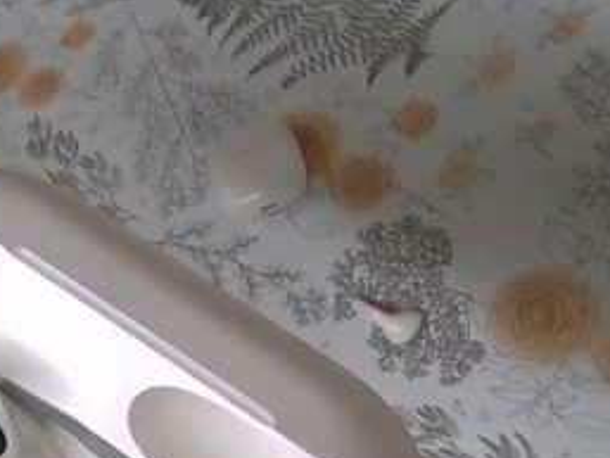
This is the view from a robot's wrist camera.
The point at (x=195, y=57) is 0.00 m above the tabletop.
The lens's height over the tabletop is 0.36 m.
